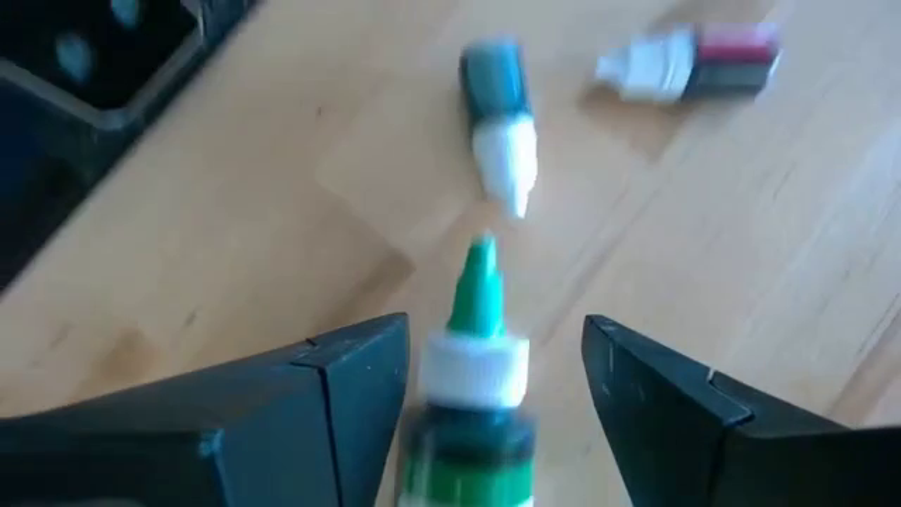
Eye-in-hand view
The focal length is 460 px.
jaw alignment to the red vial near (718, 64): right by 61 millimetres, up by 61 millimetres
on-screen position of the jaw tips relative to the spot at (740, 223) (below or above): below
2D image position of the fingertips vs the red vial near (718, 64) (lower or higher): lower
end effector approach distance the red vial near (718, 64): 40 millimetres
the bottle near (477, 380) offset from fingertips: left by 6 millimetres, down by 11 millimetres, back by 4 millimetres
